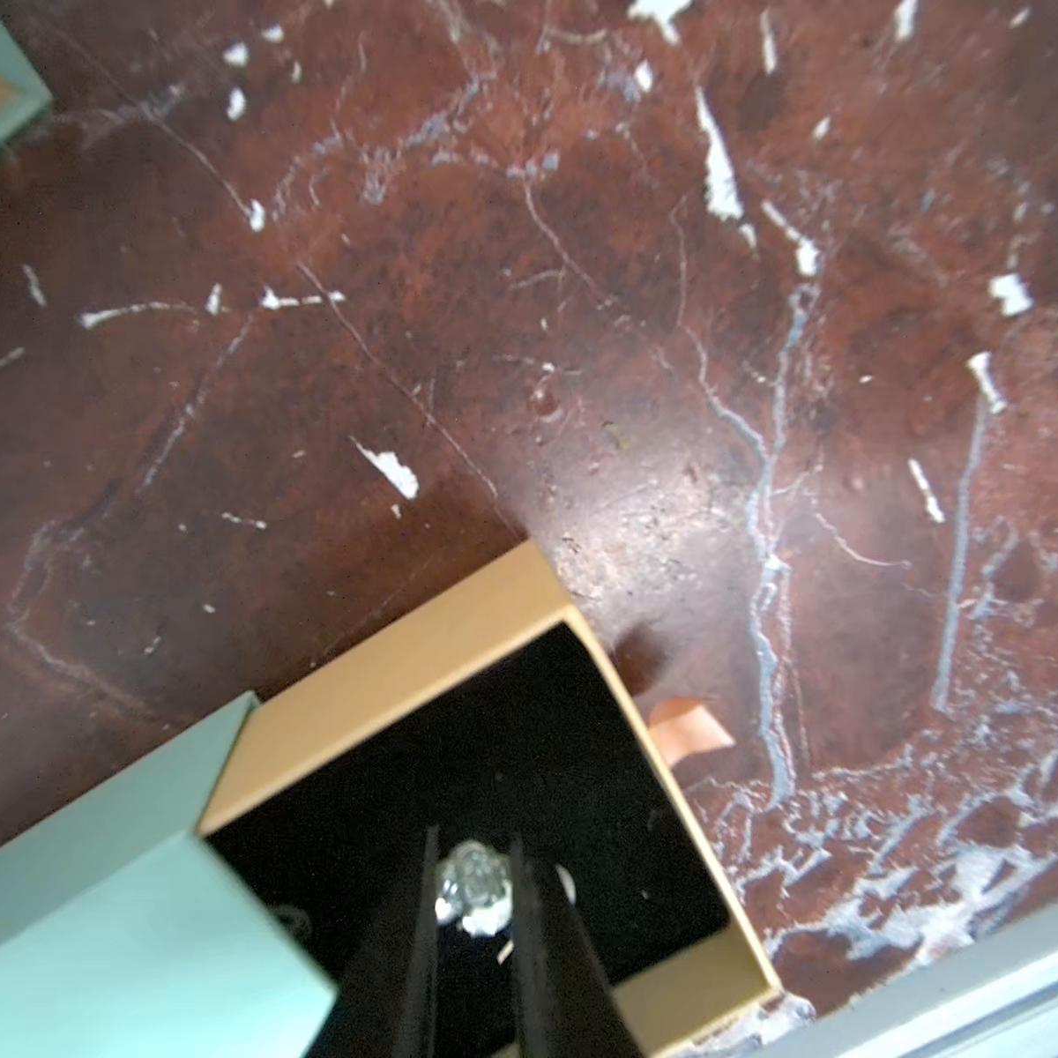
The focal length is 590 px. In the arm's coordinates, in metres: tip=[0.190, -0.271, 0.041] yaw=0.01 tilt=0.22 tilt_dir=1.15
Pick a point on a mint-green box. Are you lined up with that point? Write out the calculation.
Mint-green box: pixel (98, 942)
Going straight down, the gripper lands at: (474, 861)
Offset right in the image: about -0.057 m
Offset up in the image: about -0.005 m
Image right, in the arm's axes = (cos(yaw), sin(yaw)) = (cos(0.01), sin(0.01)) = (1.000, 0.010)
Image up, in the arm's axes = (-sin(yaw), cos(yaw)) = (-0.010, 1.000)
Move = offset right * image right + offset up * image up = -0.057 * (1.000, 0.010) + (-0.005) * (-0.010, 1.000) = (-0.057, -0.006) m
Target = tip + move = (0.190, -0.271) + (-0.057, -0.006) = (0.133, -0.277) m
Length of the move = sqrt((-0.057)^2 + (-0.006)^2) = 0.057 m
Lined up (within 0.02 m)? 0.057 >= 0.02, so no
